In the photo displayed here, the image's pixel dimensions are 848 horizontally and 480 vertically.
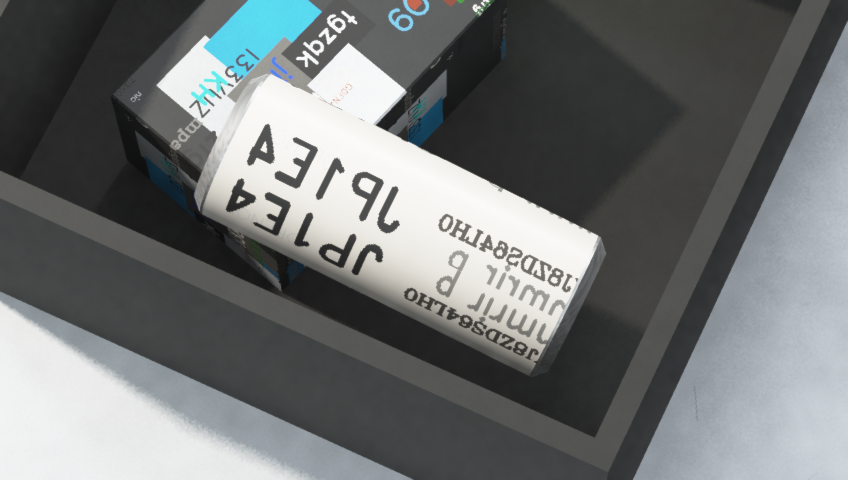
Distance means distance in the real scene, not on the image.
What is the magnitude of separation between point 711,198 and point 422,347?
0.15m

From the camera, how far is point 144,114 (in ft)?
3.93

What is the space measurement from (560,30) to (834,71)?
0.10 meters

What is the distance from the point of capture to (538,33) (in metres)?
1.28

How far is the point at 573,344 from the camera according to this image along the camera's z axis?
4.057 ft

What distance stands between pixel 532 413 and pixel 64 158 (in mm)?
245

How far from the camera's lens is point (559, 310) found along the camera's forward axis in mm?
1135

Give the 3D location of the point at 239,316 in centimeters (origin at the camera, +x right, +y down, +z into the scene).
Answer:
(-6.1, 2.5, 113.1)

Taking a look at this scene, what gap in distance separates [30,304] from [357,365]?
0.577 ft

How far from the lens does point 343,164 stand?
113.9cm

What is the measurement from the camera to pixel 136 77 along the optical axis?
47.30 inches

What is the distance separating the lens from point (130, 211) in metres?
1.25

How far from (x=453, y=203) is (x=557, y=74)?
0.15 metres

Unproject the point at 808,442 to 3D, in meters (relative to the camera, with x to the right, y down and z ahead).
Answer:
(0.138, 0.073, 1.227)

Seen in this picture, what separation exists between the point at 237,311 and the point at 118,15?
0.20 meters

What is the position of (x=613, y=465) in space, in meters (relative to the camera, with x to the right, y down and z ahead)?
(0.062, 0.073, 1.109)

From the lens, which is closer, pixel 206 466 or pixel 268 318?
pixel 268 318

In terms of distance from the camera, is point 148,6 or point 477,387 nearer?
point 477,387

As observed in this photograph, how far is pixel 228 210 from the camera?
114.8cm

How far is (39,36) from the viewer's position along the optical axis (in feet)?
3.96
